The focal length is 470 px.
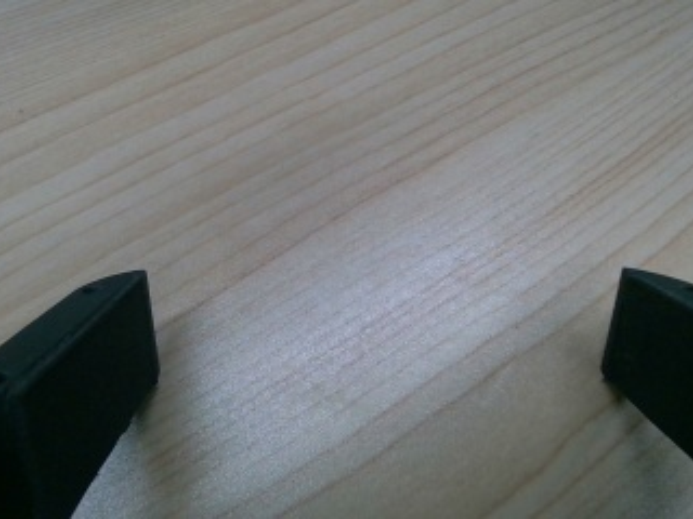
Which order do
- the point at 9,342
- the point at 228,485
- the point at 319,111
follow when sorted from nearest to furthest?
the point at 9,342
the point at 228,485
the point at 319,111

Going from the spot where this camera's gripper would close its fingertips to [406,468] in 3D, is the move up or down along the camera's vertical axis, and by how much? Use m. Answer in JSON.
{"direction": "down", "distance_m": 0.044}

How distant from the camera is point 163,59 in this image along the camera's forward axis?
179mm

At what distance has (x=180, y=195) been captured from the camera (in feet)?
0.492

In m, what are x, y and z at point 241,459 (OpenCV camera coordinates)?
(-0.026, 0.050, 0.115)

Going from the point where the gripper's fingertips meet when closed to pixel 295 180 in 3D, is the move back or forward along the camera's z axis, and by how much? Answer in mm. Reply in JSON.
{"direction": "forward", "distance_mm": 40}

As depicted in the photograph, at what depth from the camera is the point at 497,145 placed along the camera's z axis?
0.162 m

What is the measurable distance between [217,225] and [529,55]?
13.5 cm

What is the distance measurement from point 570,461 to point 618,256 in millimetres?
63

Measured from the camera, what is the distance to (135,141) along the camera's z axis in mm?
160

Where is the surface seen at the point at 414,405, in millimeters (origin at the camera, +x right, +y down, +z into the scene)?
(18, 38, 123)

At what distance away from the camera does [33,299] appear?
133 millimetres

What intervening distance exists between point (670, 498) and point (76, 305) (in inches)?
5.40

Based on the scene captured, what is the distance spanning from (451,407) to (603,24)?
0.550 feet

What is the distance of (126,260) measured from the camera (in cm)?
14.0

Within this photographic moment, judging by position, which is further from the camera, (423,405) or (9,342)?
(423,405)

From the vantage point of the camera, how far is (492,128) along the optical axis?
16.6 cm

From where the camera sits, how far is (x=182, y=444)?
0.116 m

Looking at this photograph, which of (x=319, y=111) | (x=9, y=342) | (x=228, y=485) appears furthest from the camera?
(x=319, y=111)

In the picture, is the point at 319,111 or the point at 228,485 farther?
the point at 319,111

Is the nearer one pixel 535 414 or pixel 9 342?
pixel 9 342

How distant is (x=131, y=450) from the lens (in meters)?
0.112

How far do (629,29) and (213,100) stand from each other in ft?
0.544

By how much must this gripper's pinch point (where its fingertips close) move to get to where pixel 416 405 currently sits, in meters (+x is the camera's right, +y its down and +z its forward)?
(0.013, 0.030, 0.009)

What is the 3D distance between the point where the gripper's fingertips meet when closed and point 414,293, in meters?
0.027

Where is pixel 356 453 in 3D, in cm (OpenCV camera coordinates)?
(0.2, 4.8, 11.7)
